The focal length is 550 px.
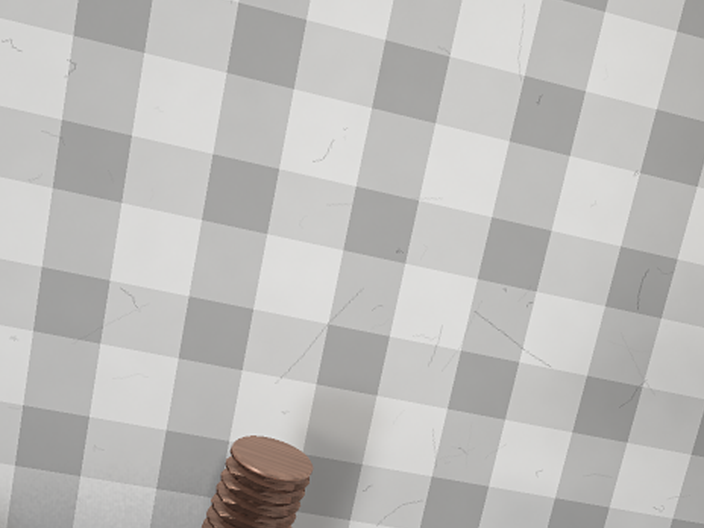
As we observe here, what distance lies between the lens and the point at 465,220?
14.5 cm

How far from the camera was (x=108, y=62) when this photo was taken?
0.145 meters

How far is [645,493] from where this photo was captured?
14.8 cm

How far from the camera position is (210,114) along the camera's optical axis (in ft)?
0.475

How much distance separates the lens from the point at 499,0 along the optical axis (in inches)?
5.66

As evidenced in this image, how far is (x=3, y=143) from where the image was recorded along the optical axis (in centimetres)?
14.5

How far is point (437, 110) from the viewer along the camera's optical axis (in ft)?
0.475

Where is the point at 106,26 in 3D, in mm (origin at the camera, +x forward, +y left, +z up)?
(144, 59, 57)

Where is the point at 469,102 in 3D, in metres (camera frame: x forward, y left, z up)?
(0.145, -0.031, 0.041)

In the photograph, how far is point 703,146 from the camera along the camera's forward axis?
5.70 inches

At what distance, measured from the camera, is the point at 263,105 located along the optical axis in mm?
145

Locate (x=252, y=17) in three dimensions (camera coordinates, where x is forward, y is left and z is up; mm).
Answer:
(144, 24, 60)
